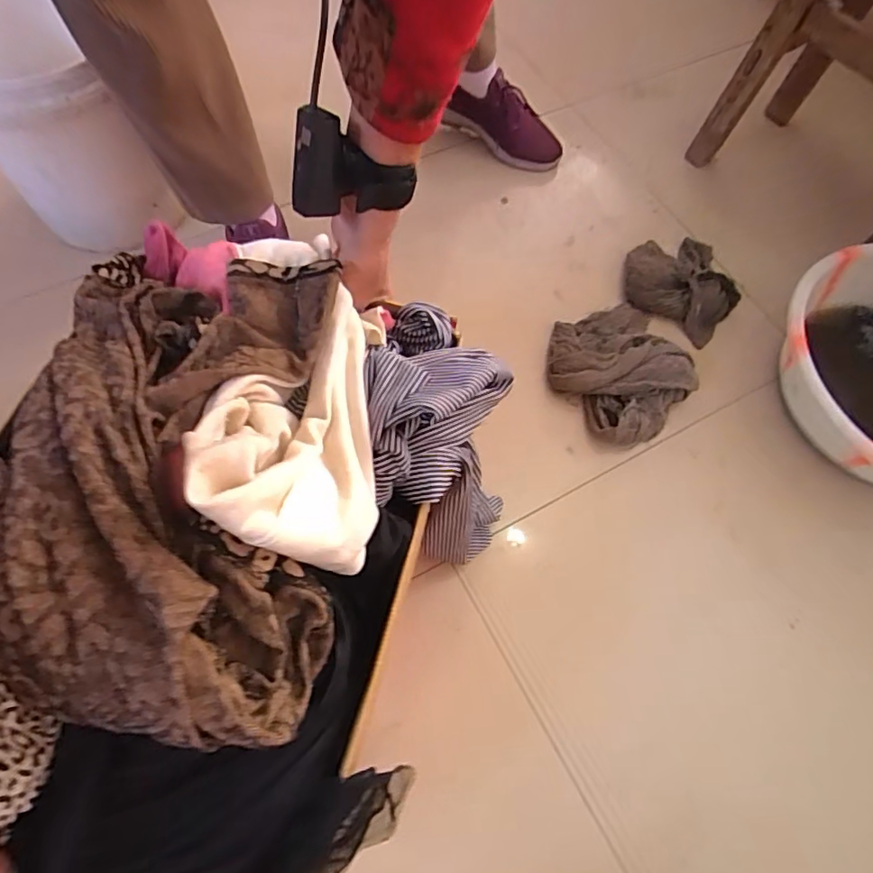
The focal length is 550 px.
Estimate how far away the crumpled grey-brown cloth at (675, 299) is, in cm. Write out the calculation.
Opposite edges: (630, 250), (729, 315)
Physical size ≈ 17.1 cm
Apparent size = √((729 − 630)² + (315 − 250)²) = 118 px
Distance from the camera = focal length × physical size ÷ apparent size = 550 × 17.1 ÷ 118 = 79.7 cm
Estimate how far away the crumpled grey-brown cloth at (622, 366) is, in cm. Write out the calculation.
Opposite edges: (555, 322), (665, 423)
Physical size ≈ 19.7 cm
Apparent size = √((665 − 555)² + (423 − 322)²) = 149 px
Distance from the camera = focal length × physical size ÷ apparent size = 550 × 19.7 ÷ 149 = 72.7 cm
